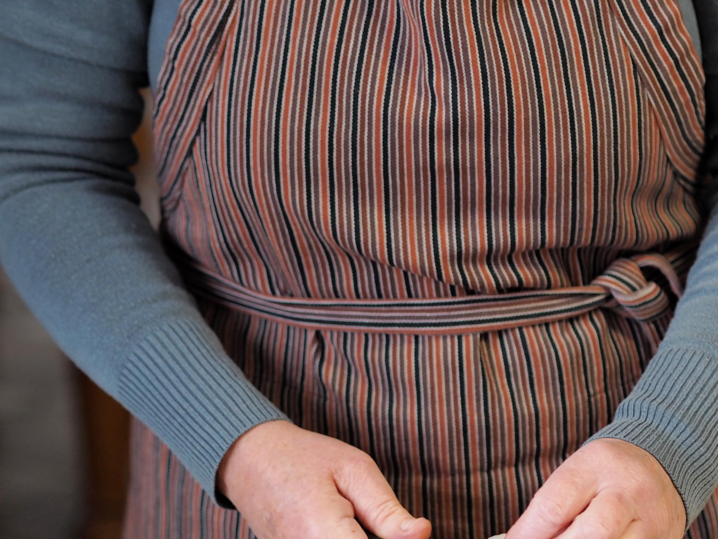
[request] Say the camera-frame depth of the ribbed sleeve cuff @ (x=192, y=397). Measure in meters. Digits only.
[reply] 1.236
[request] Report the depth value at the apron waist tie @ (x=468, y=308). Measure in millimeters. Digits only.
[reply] 1287
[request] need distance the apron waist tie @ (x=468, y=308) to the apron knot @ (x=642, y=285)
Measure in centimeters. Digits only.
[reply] 12.5
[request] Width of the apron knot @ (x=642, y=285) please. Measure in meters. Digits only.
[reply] 0.046
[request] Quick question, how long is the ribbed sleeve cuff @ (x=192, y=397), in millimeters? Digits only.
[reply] 121
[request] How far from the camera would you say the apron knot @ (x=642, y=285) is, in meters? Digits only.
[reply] 1.325
